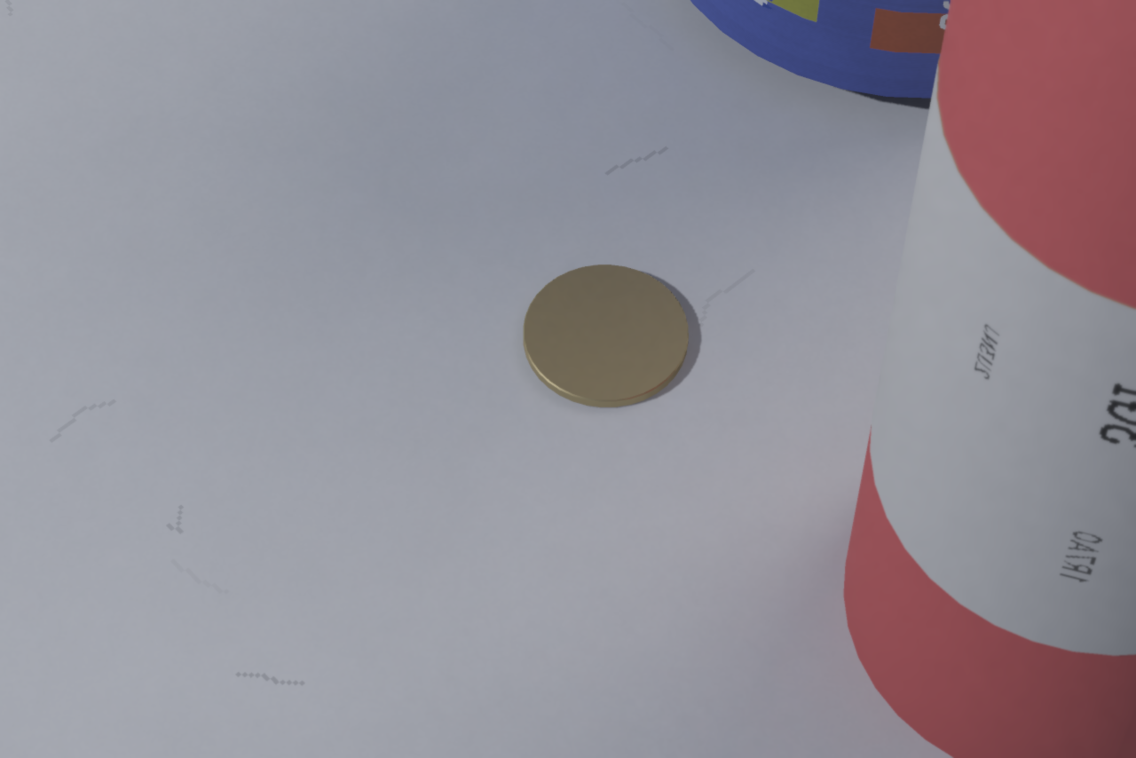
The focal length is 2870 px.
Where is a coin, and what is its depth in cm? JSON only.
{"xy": [605, 335], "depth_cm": 43.9}
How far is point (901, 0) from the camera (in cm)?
44.0
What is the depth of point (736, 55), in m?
0.472
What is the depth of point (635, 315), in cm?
44.1
